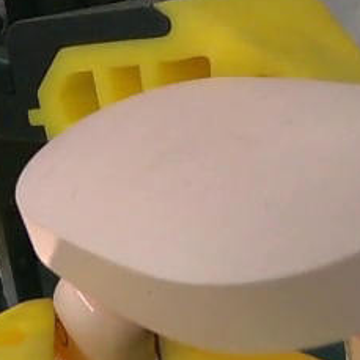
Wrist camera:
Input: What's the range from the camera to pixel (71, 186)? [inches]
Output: Its depth is about 3.1 inches.
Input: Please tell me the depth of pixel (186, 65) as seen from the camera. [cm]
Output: About 10.6 centimeters from the camera.
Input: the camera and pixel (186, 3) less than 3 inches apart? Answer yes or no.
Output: No
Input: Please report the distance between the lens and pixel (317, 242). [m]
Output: Pixel (317, 242) sits about 0.057 meters away.
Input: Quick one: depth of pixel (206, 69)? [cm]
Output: The depth is 10.6 centimeters.
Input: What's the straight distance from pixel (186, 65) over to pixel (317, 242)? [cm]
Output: Around 5.6 centimeters.
